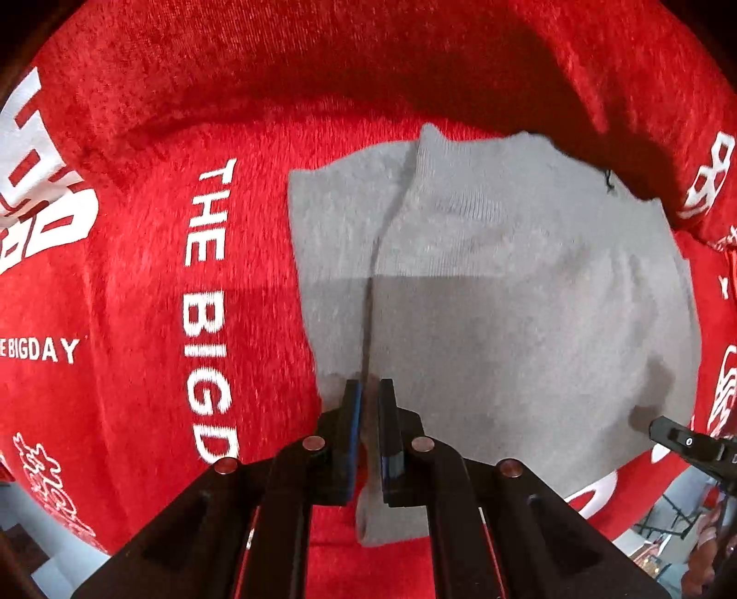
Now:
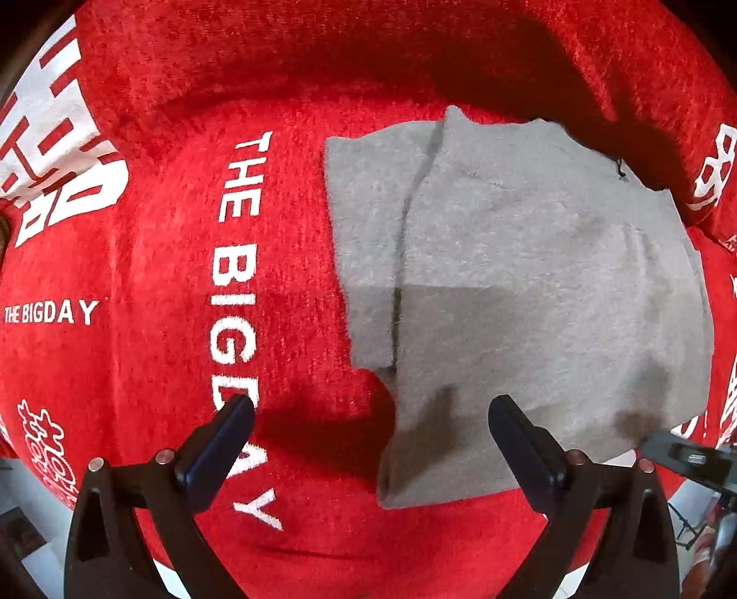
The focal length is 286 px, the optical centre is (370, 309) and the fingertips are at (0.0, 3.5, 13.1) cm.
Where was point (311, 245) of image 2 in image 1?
[277, 294]
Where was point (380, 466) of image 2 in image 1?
[357, 511]
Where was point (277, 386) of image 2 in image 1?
[255, 437]
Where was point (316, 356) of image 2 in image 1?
[290, 408]
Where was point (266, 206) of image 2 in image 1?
[231, 248]
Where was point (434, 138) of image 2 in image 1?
[408, 161]
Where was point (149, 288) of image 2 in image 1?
[125, 333]
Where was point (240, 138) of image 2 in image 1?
[204, 167]
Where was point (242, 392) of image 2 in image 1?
[222, 441]
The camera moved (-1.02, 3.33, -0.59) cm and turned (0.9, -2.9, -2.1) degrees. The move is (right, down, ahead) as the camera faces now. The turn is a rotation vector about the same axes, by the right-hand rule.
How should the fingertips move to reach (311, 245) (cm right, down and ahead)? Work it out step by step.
Same point in image 1: (277, 294)
Lens distortion: small
Without the rotation = (277, 294) rotated by (-0.9, 2.9, 2.1) degrees = (293, 296)
Parallax in y = 296 - 245 = 51 px
Pixels from centre = 296 - 309 = -13 px
Depth = (focal length * move down - pixels from centre * move ahead) / parallax = (286 * 3.33 - (-13) * (-0.59)) / 51 = (952.38 - 7.67) / 51 = 944.71 / 51 = 18.5 cm
Right of the camera: about -4.0 cm
Down from the camera: about -4.2 cm
From the fingertips = (right, down, depth) - fingertips = (-4.0, -4.2, 18.5) - (0.0, 3.5, 13.1) = (-4.0, -7.7, 5.4) cm
Between the fingers? no
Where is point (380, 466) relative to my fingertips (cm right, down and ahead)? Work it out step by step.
Same point in image 1: (357, 511)
Lens distortion: too large to triangulate
Depth by eye: about 15.6 cm
Right of the camera: about 0.6 cm
Down from the camera: about 9.6 cm
From the fingertips = (right, down, depth) - fingertips = (0.6, 9.6, 15.6) - (0.0, 3.5, 13.1) = (0.6, 6.1, 2.5) cm
Between the fingers? no
